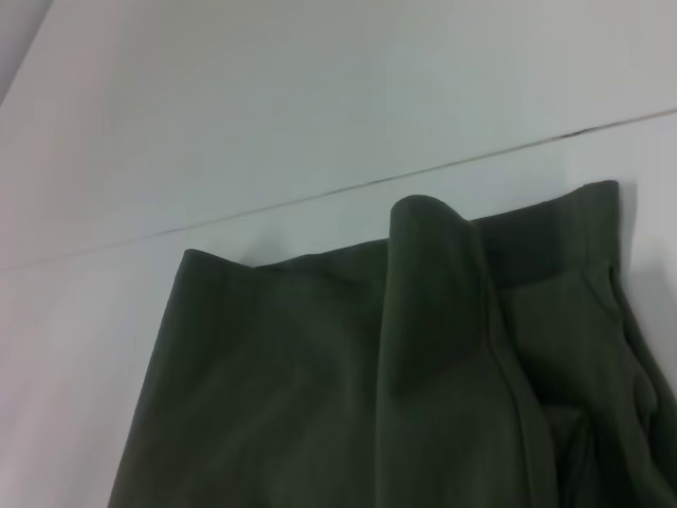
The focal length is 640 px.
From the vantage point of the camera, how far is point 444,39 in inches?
15.50

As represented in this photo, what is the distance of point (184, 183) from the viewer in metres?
0.48

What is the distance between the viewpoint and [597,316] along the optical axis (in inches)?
9.79

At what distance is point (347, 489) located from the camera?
0.28 metres

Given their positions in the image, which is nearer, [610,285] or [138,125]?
[610,285]

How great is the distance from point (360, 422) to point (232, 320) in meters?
0.10

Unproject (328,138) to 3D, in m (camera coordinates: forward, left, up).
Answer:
(0.409, 0.011, 0.076)

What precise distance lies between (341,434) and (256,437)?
0.05m

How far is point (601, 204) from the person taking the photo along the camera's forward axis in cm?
28.1

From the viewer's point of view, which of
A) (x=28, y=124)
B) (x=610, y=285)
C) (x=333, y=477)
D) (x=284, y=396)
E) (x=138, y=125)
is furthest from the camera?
(x=28, y=124)

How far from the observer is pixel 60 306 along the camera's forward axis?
486 mm

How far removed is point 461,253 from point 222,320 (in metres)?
0.15

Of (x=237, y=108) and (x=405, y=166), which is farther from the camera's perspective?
(x=237, y=108)

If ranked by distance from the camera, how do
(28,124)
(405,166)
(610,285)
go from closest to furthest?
(610,285)
(405,166)
(28,124)

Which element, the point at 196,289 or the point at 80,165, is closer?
the point at 196,289

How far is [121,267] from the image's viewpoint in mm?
467

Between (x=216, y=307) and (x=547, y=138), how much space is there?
197 millimetres

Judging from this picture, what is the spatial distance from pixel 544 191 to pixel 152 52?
45.3 cm

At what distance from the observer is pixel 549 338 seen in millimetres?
254

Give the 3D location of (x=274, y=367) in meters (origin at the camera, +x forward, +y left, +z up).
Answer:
(0.334, 0.037, -0.058)

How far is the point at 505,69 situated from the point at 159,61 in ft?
1.21

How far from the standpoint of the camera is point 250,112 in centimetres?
47.4

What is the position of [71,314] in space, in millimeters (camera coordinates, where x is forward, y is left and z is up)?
(472, 200, -43)
